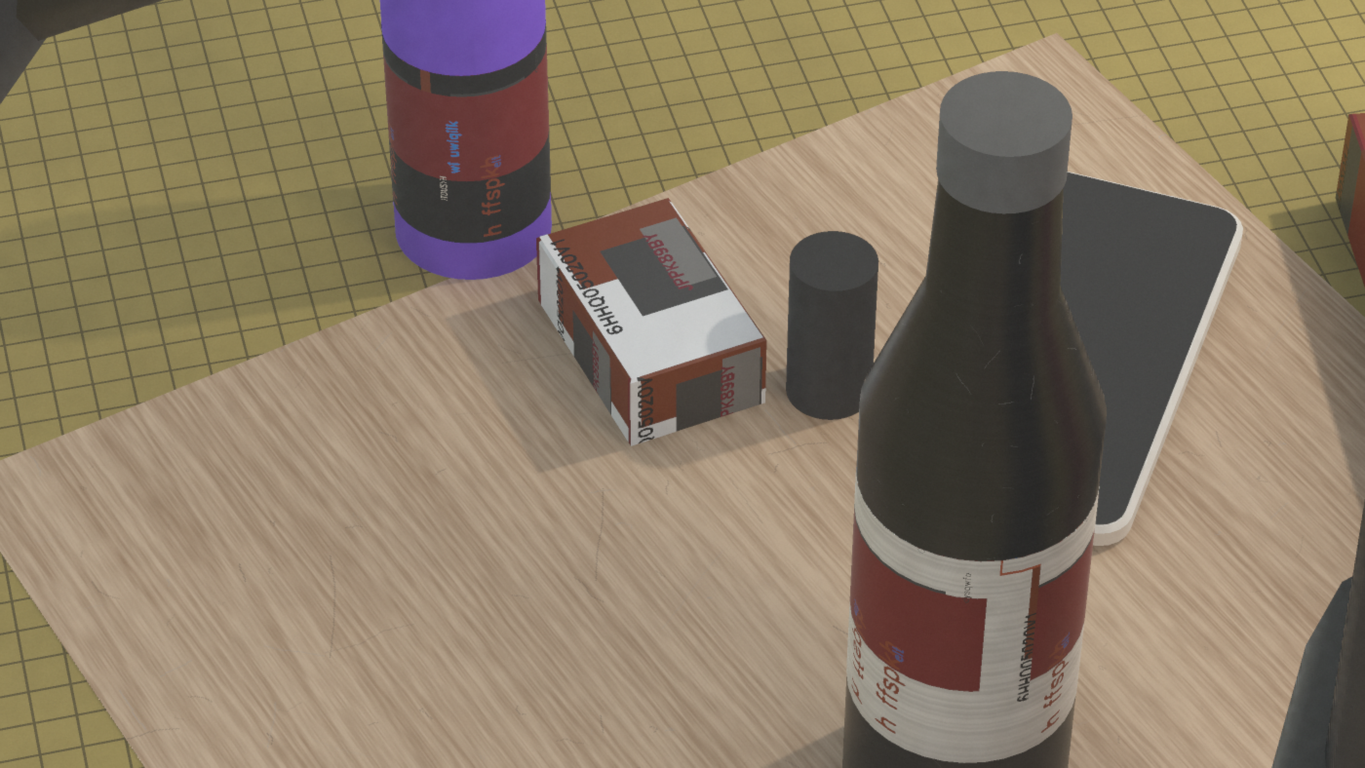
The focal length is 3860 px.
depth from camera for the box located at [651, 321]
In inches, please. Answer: Around 44.1 in.
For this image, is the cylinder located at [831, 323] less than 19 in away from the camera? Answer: No.
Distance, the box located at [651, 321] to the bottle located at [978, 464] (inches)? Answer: Around 8.9 in.
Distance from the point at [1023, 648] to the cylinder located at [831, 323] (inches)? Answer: Around 6.8 in.
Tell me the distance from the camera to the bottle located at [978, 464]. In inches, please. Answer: Around 35.9 in.
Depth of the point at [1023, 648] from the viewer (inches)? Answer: Around 37.7 in.
